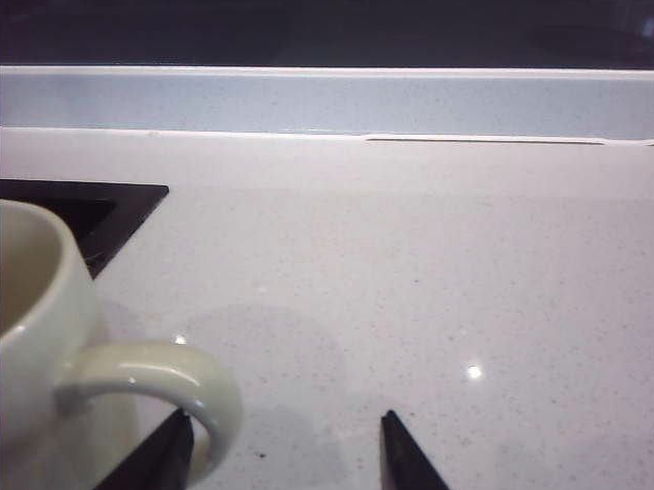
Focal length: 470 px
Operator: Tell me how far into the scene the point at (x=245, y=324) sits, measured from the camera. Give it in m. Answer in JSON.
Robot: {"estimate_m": 0.221}
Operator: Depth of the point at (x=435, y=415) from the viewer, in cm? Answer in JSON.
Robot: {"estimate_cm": 17.9}
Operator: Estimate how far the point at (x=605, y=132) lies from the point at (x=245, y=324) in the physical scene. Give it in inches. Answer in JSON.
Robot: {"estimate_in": 13.1}
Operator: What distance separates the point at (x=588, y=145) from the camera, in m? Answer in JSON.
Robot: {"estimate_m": 0.387}
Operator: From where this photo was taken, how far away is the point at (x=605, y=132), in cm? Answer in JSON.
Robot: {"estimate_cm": 37.9}
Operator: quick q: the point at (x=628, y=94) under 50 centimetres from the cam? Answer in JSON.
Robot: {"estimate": true}
